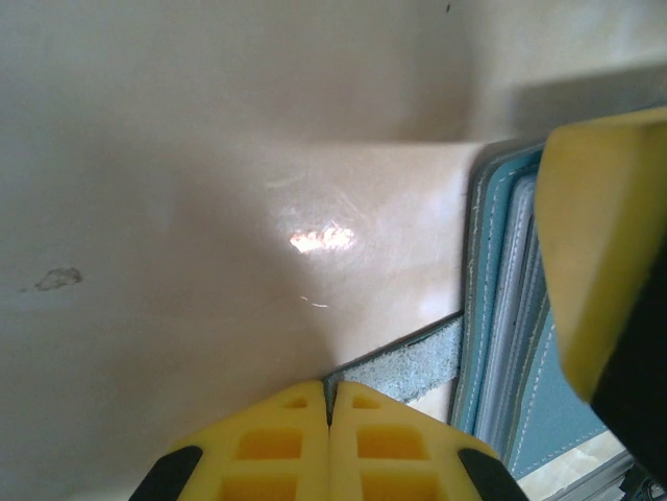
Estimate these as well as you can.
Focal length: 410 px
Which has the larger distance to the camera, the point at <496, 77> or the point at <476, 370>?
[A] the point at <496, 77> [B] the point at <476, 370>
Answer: B
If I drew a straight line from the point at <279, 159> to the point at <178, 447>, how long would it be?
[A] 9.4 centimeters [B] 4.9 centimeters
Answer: B
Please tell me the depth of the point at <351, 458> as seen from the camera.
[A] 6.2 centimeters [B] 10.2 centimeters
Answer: A
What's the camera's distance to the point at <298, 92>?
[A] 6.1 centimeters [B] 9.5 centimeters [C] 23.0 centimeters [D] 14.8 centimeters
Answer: A
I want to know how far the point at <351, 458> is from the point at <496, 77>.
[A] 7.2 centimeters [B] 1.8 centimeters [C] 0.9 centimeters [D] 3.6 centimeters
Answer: A
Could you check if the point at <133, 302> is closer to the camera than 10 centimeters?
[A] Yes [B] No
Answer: A
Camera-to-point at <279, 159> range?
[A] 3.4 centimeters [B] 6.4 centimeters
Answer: B
